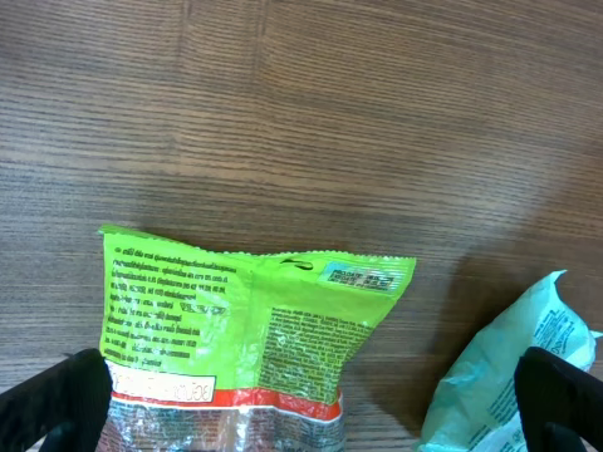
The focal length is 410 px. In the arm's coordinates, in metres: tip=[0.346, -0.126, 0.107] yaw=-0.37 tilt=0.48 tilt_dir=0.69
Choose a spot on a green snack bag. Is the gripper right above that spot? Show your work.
Green snack bag: pixel (236, 328)
Where the gripper would land: (262, 293)
Offset right in the picture ≈ -0.012 m
Offset up in the picture ≈ -0.014 m
Picture right, in the arm's axes = (cos(yaw), sin(yaw)) = (cos(-0.37), sin(-0.37)) = (0.932, -0.362)
Picture up, in the arm's axes = (-sin(yaw), cos(yaw)) = (0.362, 0.932)
Move = offset right * picture right + offset up * picture up = -0.012 * (0.932, -0.362) + (-0.014) * (0.362, 0.932) = (-0.016, -0.009) m
Target = tip + move = (0.346, -0.126) + (-0.016, -0.009) = (0.330, -0.135) m
Length of the move = sqrt((-0.016)^2 + (-0.009)^2) = 0.018 m
Lined up (within 0.02 m)? 0.018 < 0.02, so yes
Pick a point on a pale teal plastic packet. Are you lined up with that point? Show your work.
Pale teal plastic packet: pixel (471, 418)
Where the gripper would land: (262, 293)
Offset right in the picture ≈ 0.109 m
Offset up in the picture ≈ -0.071 m
Picture right, in the arm's axes = (cos(yaw), sin(yaw)) = (cos(-0.37), sin(-0.37)) = (0.932, -0.362)
Picture up, in the arm's axes = (-sin(yaw), cos(yaw)) = (0.362, 0.932)
Move = offset right * picture right + offset up * picture up = 0.109 * (0.932, -0.362) + (-0.071) * (0.362, 0.932) = (0.076, -0.106) m
Target = tip + move = (0.346, -0.126) + (0.076, -0.106) = (0.422, -0.232) m
Length of the move = sqrt(0.076^2 + (-0.106)^2) = 0.130 m
Lined up (within 0.02 m)? 0.130 >= 0.02, so no
